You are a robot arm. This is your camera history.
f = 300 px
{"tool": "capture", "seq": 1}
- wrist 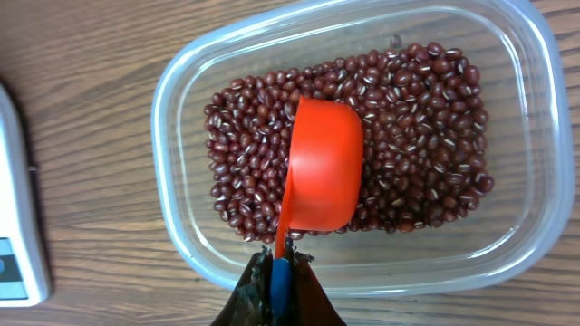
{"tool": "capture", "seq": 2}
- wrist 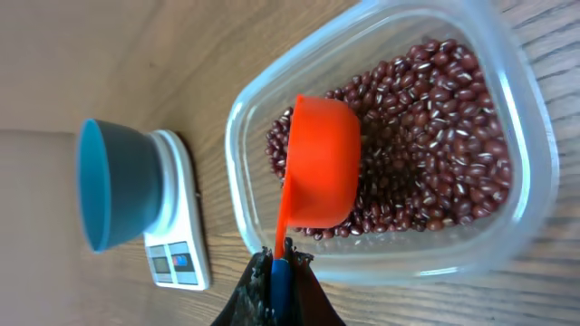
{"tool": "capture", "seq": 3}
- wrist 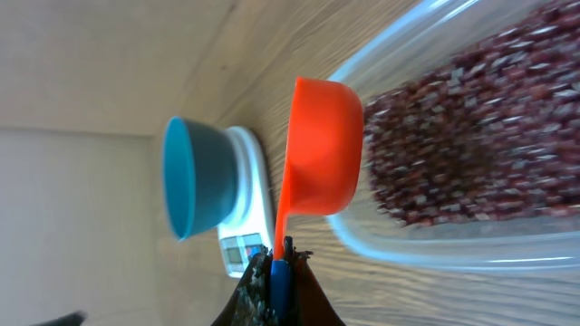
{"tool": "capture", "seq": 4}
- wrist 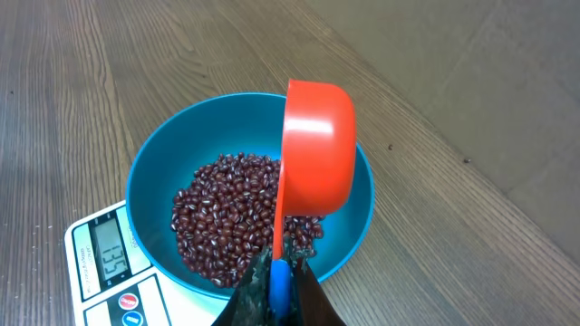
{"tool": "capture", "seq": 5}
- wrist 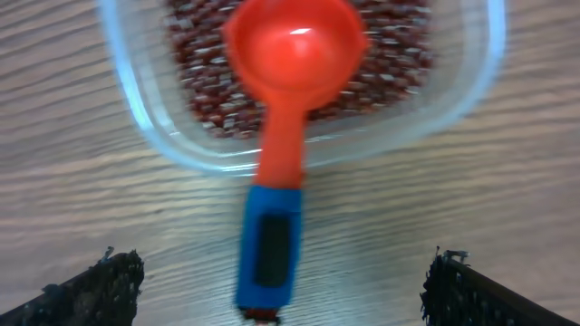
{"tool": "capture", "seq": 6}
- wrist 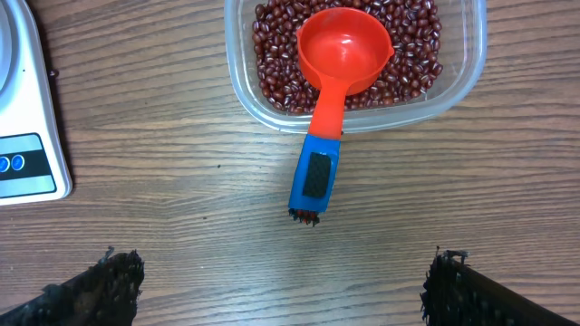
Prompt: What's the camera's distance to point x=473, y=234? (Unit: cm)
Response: Point x=473, y=234 sits about 26 cm away.

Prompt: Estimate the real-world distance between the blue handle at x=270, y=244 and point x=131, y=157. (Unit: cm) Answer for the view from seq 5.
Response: It's about 14 cm.

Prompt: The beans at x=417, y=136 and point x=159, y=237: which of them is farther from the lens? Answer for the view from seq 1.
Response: Probably point x=159, y=237.

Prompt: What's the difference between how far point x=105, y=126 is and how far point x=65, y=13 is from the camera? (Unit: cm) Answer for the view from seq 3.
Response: Point x=105, y=126 is farther by 48 cm.

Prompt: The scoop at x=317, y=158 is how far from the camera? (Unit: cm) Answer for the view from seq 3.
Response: Its depth is about 11 cm.

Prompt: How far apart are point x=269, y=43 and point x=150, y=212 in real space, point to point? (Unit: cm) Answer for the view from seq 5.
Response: approx 14 cm

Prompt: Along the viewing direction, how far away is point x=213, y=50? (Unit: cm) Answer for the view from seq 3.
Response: Depth: 57 cm.

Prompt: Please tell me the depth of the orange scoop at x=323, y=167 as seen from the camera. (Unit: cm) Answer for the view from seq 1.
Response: 11 cm or so.

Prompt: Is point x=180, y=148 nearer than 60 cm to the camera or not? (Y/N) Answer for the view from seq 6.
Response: Y

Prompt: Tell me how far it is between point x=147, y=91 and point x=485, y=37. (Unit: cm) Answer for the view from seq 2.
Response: approx 52 cm

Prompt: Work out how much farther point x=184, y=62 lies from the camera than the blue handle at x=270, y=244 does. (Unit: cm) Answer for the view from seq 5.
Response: 4 cm.

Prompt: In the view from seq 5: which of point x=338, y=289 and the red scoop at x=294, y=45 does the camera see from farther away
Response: Point x=338, y=289 is the farther one.

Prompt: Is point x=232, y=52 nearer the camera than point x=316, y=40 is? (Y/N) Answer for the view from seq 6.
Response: Y

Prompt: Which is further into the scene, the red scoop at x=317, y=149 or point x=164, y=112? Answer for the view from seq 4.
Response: My answer is point x=164, y=112.

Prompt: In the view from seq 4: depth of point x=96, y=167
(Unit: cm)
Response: 31 cm from the camera.

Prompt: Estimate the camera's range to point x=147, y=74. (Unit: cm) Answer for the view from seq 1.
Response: It's 22 cm away.

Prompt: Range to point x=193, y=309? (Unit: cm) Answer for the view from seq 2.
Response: It's roughly 40 cm from the lens.

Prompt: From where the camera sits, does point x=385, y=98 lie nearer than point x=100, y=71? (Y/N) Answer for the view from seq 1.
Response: Y

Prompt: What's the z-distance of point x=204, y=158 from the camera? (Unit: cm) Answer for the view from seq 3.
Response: I'd estimate 34 cm.

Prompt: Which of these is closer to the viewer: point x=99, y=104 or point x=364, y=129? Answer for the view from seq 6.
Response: Closer: point x=364, y=129

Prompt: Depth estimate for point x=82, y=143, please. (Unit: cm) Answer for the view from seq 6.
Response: Somewhere near 28 cm.

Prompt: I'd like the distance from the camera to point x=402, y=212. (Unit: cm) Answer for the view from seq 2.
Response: The camera is 16 cm from point x=402, y=212.

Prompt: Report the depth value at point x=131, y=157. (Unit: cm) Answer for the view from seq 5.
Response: Point x=131, y=157 sits about 20 cm away.

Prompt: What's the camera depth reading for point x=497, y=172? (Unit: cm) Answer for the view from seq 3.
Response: Around 15 cm.

